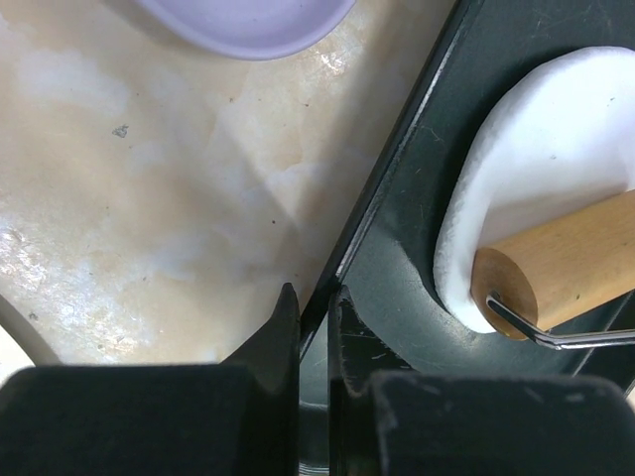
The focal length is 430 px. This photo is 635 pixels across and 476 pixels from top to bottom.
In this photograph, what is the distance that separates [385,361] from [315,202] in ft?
0.26

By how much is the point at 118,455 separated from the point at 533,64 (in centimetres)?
18.7

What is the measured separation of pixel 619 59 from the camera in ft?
0.54

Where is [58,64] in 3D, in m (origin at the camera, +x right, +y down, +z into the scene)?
(-0.067, -0.044, 0.109)

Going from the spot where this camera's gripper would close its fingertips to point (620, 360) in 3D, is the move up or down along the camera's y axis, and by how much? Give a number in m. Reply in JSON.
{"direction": "down", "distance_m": 0.054}

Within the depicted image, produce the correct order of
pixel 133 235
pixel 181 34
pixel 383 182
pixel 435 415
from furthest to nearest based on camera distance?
pixel 383 182, pixel 133 235, pixel 181 34, pixel 435 415

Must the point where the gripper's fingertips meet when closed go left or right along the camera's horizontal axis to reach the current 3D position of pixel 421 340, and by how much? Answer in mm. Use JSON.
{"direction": "right", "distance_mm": 48}

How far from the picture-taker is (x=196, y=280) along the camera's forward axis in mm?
148

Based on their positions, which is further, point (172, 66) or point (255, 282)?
point (255, 282)

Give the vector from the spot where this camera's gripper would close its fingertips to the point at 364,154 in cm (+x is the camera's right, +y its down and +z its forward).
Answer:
(1.7, -4.9, 0.5)

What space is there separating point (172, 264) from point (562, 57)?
0.532ft

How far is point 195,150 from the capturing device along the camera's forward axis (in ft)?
0.43

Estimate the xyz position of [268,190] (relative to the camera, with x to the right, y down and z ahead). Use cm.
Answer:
(-1.7, -1.6, 14.5)

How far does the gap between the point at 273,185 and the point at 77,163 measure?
5.8cm

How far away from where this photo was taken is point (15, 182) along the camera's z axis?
11.6 cm

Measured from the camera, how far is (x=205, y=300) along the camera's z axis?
0.15m

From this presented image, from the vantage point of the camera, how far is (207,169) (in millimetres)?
135

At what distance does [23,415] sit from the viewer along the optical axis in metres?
0.03

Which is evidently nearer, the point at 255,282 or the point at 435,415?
the point at 435,415

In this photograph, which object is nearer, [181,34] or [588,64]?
[181,34]

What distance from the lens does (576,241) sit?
0.561 feet

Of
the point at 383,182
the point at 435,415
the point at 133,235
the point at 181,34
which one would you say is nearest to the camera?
the point at 435,415

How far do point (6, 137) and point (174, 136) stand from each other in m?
0.04

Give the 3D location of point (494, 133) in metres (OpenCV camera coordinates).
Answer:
(0.066, -0.039, 0.159)

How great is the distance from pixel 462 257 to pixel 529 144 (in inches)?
2.01

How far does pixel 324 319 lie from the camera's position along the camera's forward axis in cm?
17.5

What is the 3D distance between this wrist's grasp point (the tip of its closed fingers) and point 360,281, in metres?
0.03
